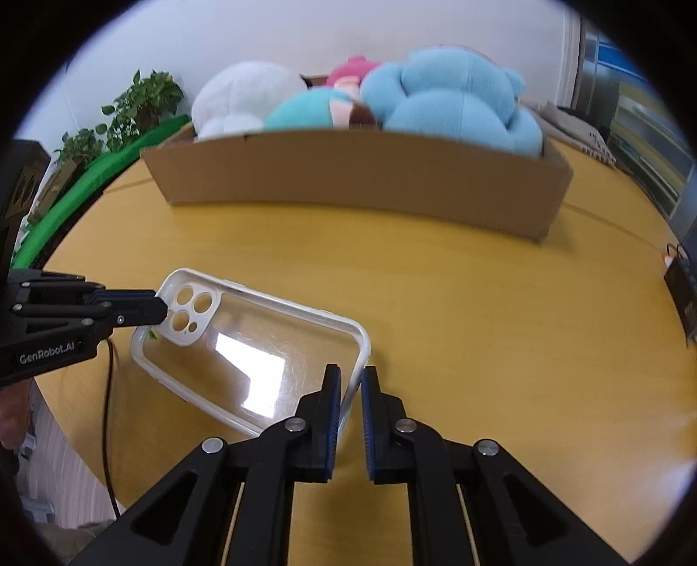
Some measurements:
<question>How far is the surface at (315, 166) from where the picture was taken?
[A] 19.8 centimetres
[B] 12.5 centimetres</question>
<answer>[A]</answer>
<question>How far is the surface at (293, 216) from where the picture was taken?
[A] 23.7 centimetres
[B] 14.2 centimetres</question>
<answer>[A]</answer>
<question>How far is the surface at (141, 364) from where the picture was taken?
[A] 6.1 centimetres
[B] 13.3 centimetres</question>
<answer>[B]</answer>
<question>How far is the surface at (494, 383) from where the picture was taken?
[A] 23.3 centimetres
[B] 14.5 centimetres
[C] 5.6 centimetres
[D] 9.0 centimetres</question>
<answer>[B]</answer>
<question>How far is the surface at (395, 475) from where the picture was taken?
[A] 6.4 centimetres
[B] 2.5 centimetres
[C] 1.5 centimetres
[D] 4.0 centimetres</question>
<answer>[A]</answer>
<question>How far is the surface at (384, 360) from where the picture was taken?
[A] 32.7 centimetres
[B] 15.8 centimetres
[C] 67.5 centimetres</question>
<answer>[B]</answer>
